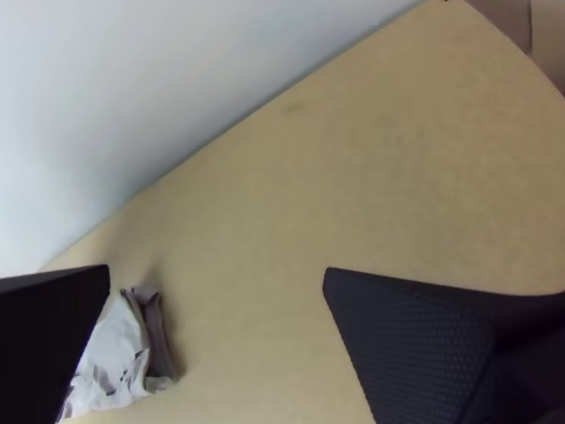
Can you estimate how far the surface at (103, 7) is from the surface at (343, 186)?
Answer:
It comes to 376 mm.
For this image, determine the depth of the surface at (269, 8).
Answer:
About 412 mm.
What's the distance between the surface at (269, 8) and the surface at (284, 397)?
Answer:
491 mm or so.
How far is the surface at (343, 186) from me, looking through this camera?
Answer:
Around 401 mm.
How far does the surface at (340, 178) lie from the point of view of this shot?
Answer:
Around 407 mm.
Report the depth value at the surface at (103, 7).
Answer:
The surface at (103, 7) sits about 333 mm away.
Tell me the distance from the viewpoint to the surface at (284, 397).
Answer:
About 348 mm from the camera.
